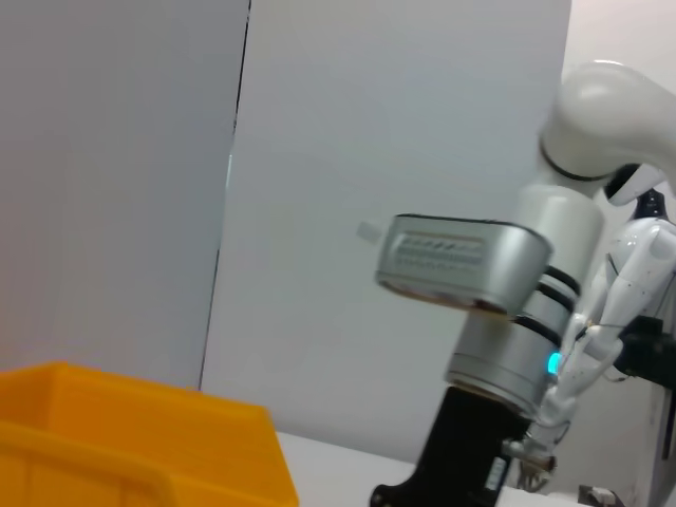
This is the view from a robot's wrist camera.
<question>Which of these is closer to the viewer: the surface at (191, 473) or the surface at (660, 33)?</question>
<answer>The surface at (191, 473)</answer>
<question>Which of these is closer to the viewer: the surface at (119, 70) or the surface at (600, 459)?</question>
<answer>The surface at (119, 70)</answer>
<question>Which of these is closer to the viewer: the surface at (504, 127) or the surface at (64, 271)?</question>
<answer>The surface at (64, 271)</answer>
<question>Depth estimate for the surface at (144, 58), please.</question>
<answer>24.9 inches</answer>
<question>What distance separates the surface at (660, 33) from the surface at (64, 271)?</question>
<answer>99.5 inches</answer>
<question>Now find how far the surface at (504, 127) is from the surface at (191, 473).</question>
<answer>21.1 inches</answer>
<question>How far do you reckon the surface at (144, 58) is from the surface at (600, 459)?</question>
<answer>88.3 inches</answer>
